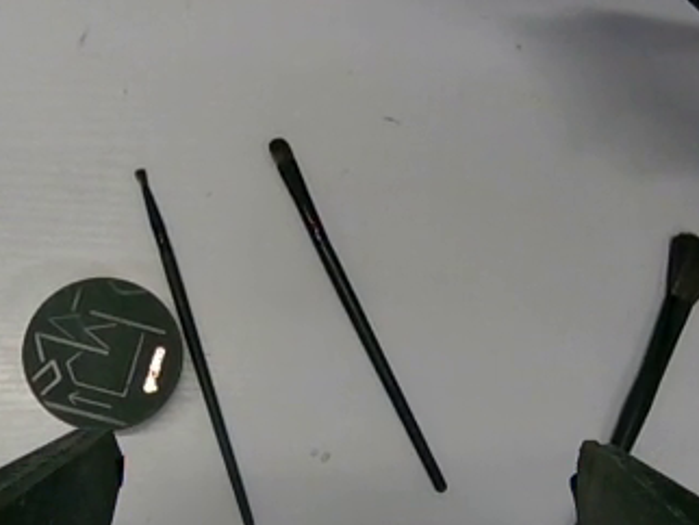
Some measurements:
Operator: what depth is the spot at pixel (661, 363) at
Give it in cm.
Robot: That's 40.9 centimeters.
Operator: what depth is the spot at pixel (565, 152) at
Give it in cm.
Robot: That's 42.6 centimeters.
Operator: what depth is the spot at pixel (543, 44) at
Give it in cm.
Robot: That's 43.6 centimeters.
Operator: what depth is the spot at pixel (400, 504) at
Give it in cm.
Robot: That's 37.6 centimeters.
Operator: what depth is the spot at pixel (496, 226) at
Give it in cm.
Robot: That's 41.1 centimeters.
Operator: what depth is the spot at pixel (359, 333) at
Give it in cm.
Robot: That's 38.6 centimeters.
